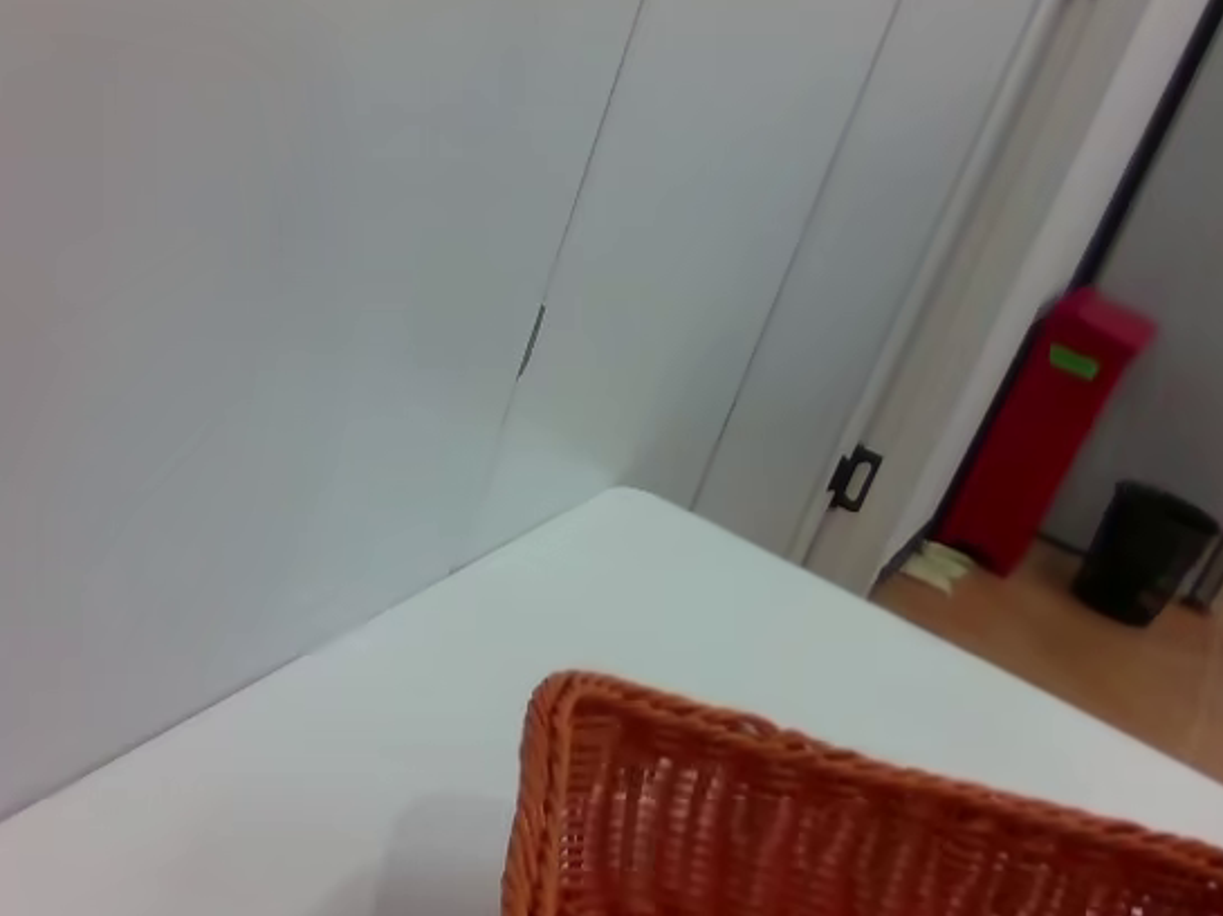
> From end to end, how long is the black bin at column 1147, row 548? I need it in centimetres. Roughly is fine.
It's about 33 cm long.
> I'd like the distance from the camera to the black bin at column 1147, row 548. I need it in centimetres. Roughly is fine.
Around 331 cm.
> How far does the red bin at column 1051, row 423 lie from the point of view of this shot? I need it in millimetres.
That's 3254 mm.
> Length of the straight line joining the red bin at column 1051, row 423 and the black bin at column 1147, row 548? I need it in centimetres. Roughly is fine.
That's roughly 39 cm.
